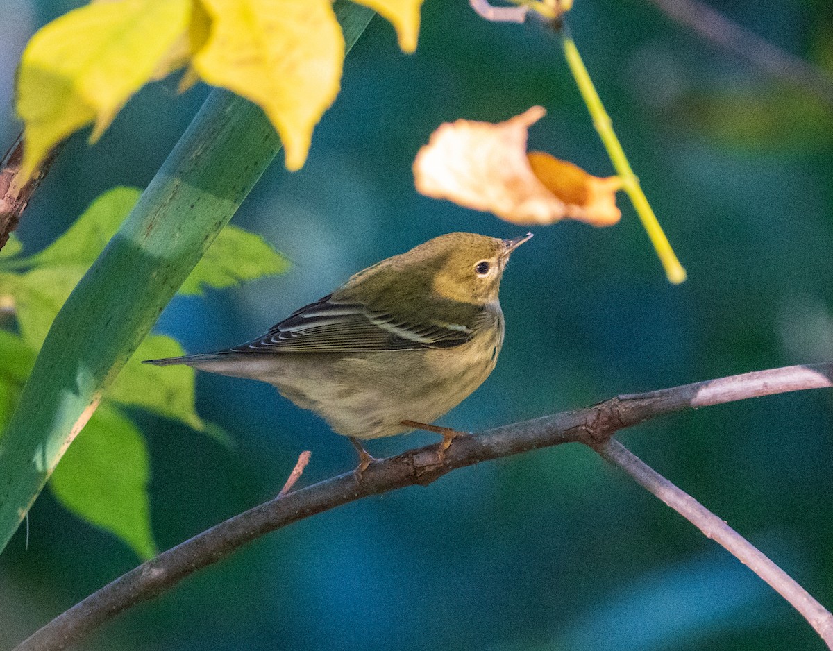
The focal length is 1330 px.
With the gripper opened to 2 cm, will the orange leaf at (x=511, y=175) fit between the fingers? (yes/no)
No.
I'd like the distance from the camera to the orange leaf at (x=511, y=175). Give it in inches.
Approximately 15.6 in.
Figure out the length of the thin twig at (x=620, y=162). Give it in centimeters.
Approximately 8.1 cm.
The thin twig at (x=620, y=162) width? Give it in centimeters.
Approximately 0.4 cm.
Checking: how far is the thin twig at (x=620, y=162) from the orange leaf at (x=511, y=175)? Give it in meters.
Approximately 0.033 m.
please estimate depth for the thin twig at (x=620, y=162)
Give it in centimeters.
Approximately 38.5 cm.
